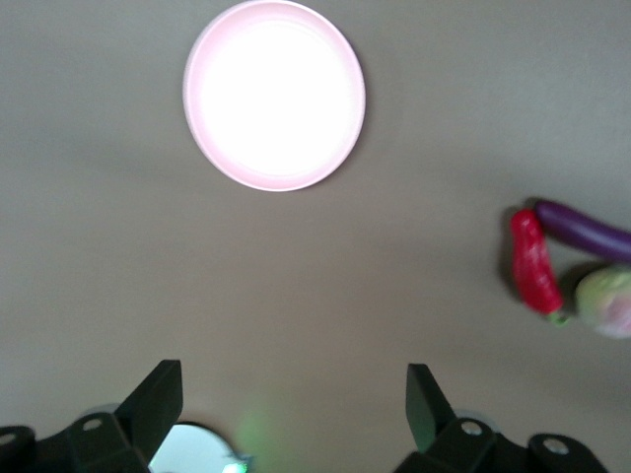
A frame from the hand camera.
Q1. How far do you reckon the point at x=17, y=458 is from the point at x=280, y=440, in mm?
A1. 609 mm

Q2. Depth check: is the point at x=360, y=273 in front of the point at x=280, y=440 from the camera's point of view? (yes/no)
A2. yes

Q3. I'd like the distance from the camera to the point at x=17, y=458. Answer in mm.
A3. 93 mm

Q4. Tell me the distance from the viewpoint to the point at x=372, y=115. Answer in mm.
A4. 432 mm

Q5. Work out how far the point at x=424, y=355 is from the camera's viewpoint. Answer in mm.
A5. 542 mm

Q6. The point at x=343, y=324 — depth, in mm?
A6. 538 mm

